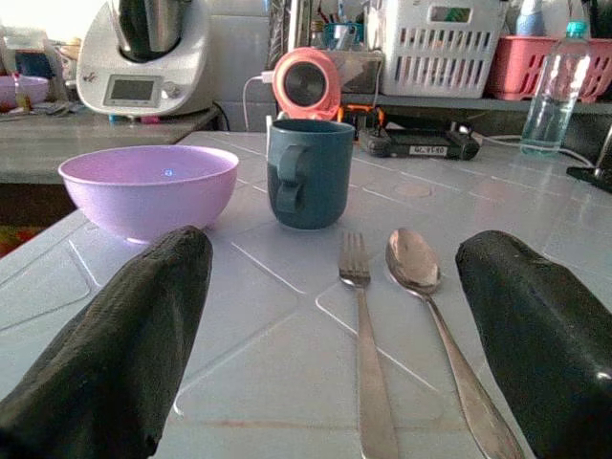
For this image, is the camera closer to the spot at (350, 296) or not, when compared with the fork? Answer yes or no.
no
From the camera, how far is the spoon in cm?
27.7cm
